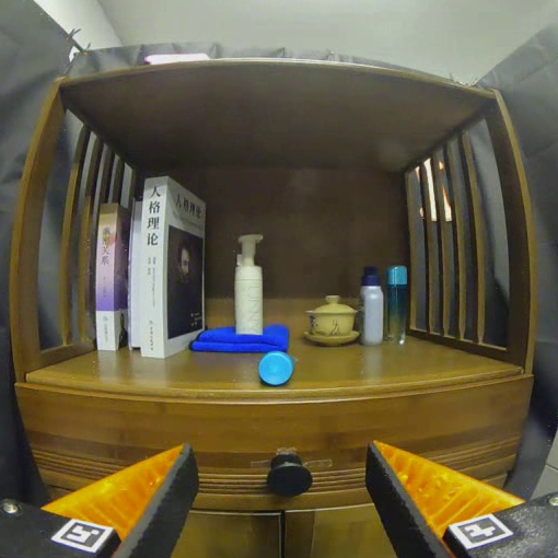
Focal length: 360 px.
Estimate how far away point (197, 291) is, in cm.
57.0
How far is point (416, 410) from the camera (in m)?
0.301
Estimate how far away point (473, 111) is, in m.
0.377
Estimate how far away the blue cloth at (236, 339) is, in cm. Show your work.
Actual size ≈ 13.8 cm
Endpoints: (192, 342), (287, 337)
Size in the image = √((287 - 192)² + (342 - 337)²) = 95 px
Distance = focal length × actual size / size in the image = 360 × 13.8 / 95 = 52.3 cm
